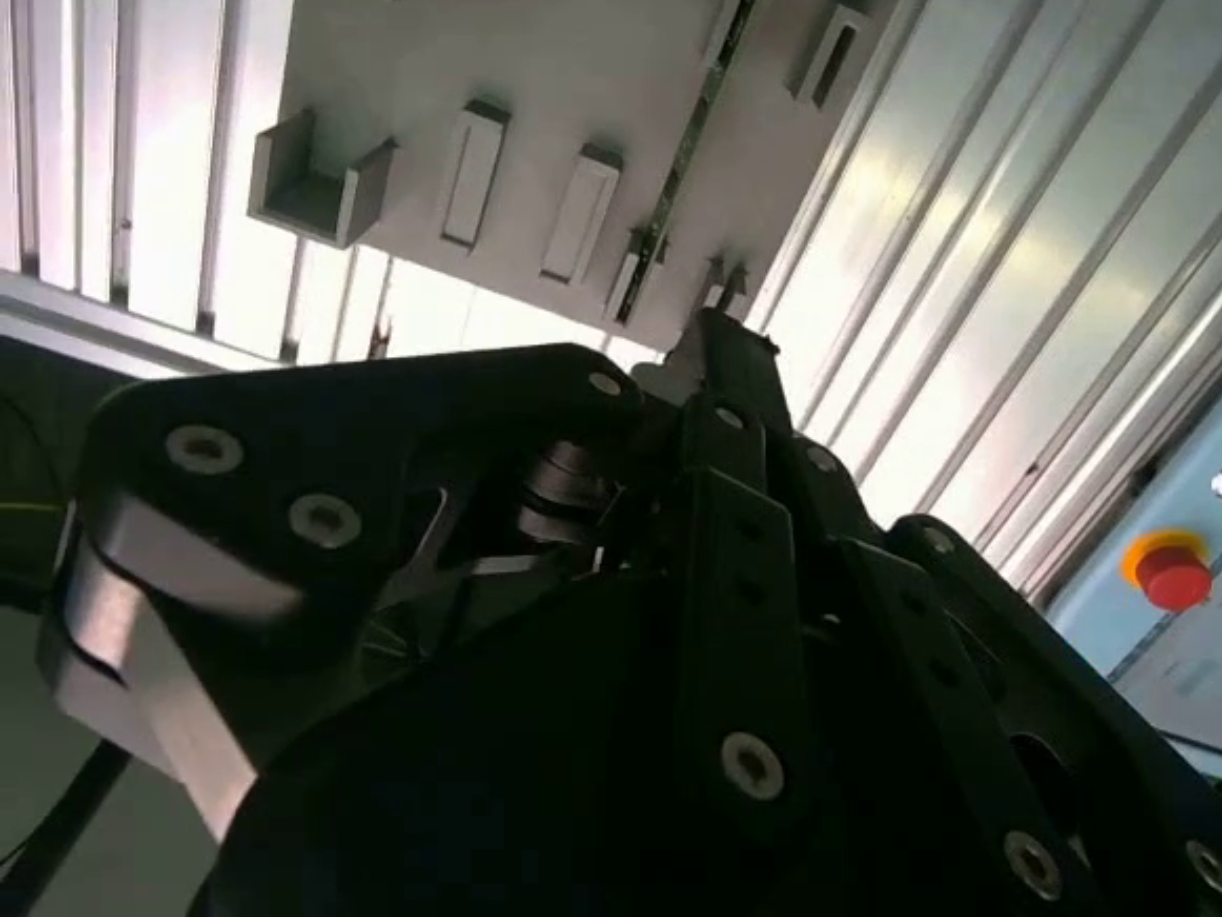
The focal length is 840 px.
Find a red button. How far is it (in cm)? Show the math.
Pixel: (1174, 579)
Endpoints: (1160, 549), (1189, 606)
Span in pixels = √((1189 - 1160)² + (606 - 549)²) = 64 px
Real span ≈ 2.9 cm
Depth = focal length · real span / span in pixels = 840 · 2.9 / 64 = 38.1 cm
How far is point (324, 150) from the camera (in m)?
0.335
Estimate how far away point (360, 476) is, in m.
0.082
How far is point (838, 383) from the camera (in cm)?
38.9
